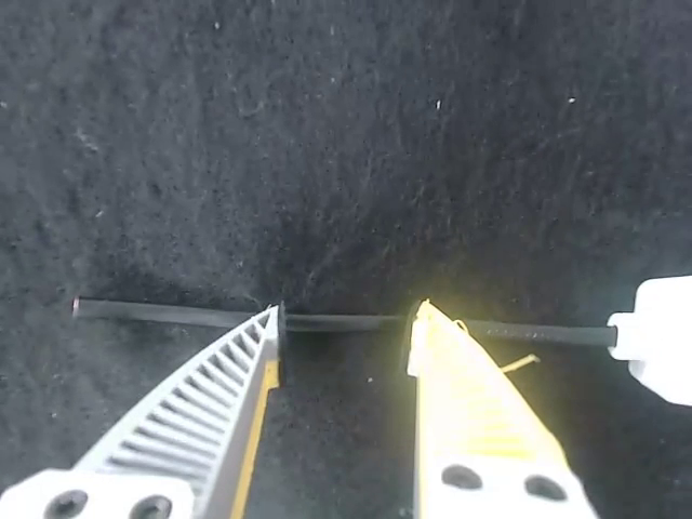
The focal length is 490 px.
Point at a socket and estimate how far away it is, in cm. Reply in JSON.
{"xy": [660, 334], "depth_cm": 11.4}
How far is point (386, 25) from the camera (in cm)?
11.5
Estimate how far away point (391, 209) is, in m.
0.120
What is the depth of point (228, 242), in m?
0.119
